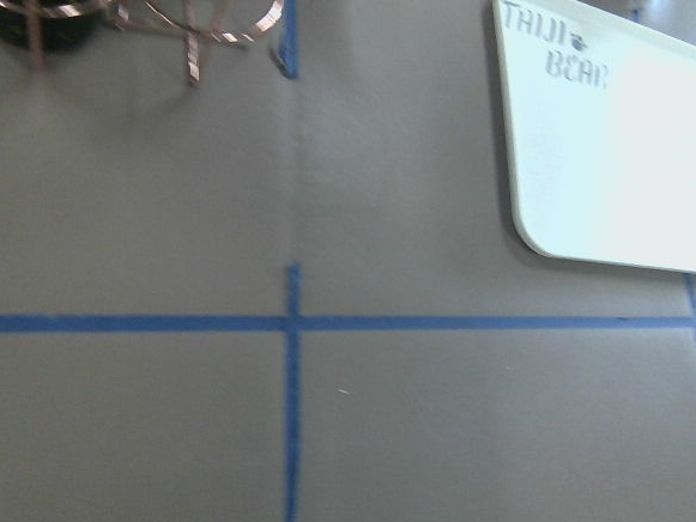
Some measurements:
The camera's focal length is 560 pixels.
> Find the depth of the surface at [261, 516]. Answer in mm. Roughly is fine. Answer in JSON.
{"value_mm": 316}
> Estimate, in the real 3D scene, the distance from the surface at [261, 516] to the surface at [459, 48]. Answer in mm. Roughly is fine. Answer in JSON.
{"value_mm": 393}
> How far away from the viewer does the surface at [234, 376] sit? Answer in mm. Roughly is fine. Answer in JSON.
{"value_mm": 331}
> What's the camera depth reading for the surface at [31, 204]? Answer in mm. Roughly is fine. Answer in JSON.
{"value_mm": 314}
